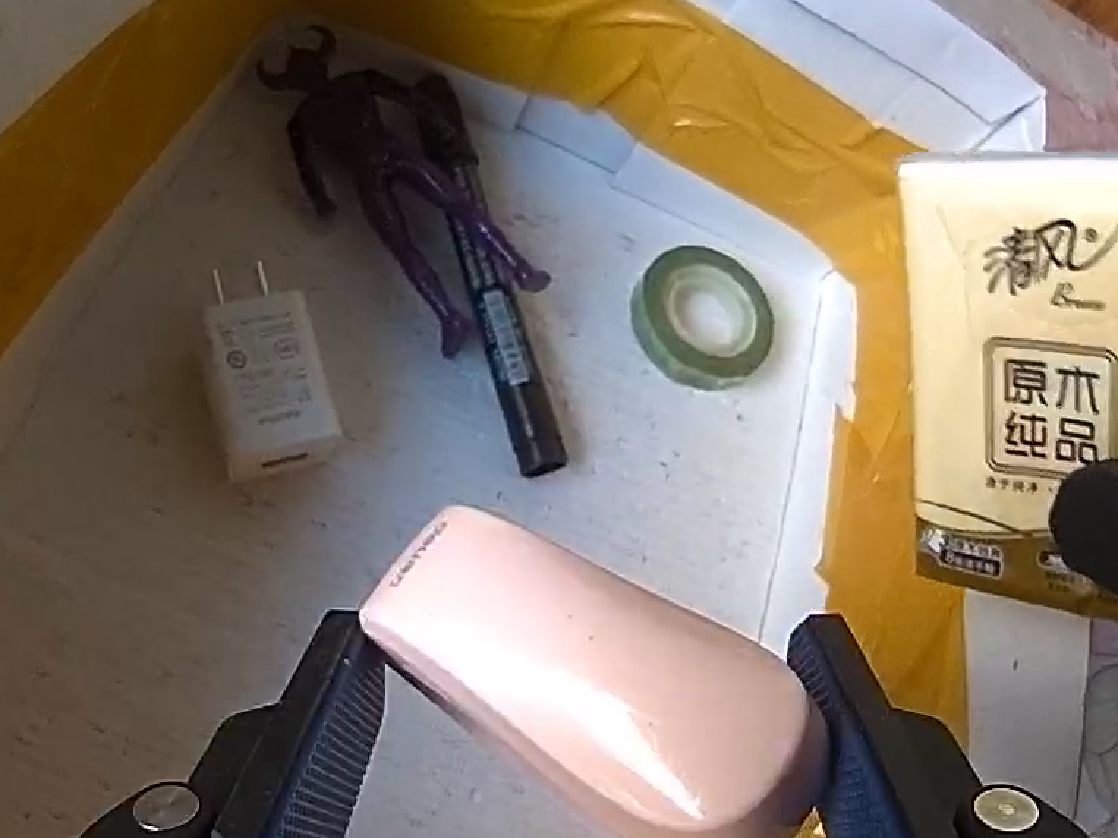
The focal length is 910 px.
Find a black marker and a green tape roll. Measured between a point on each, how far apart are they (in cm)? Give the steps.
Black marker: at (497, 318), depth ≈ 25.3 cm
Green tape roll: at (705, 314), depth ≈ 29.0 cm
Difference in the image plane ≈ 6.4 cm
Depth difference = 29.0 − 25.3 = 3.7 cm
Straight-line distance = √(difference in the image plane² + depth difference²) = √(6.4² + 3.7²) = 7.4 cm
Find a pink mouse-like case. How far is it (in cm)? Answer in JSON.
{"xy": [592, 717], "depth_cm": 9.1}
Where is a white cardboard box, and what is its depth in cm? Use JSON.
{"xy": [6, 10], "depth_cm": 11.9}
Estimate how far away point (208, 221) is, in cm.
24.6
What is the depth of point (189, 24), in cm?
20.3
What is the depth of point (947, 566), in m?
0.146
